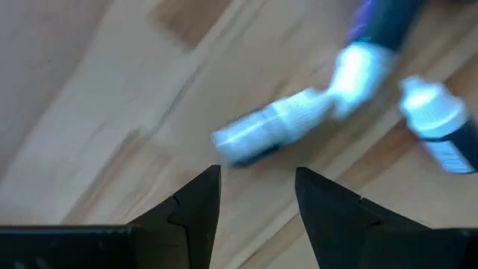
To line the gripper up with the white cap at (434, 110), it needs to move 6.6 centimeters to the right.
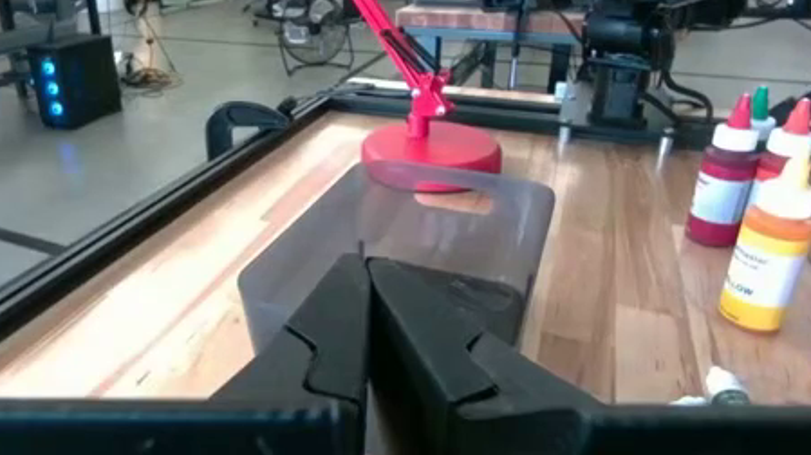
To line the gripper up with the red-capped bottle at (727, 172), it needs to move 29.8 centimeters to the right.
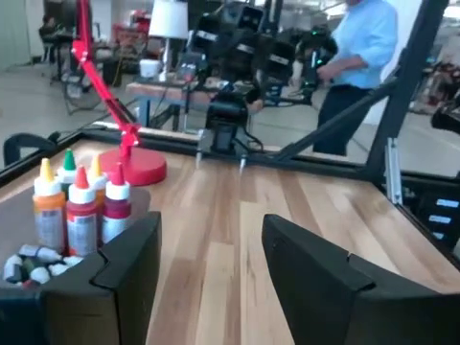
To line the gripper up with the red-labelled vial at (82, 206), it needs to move 13.3 centimeters to the left.
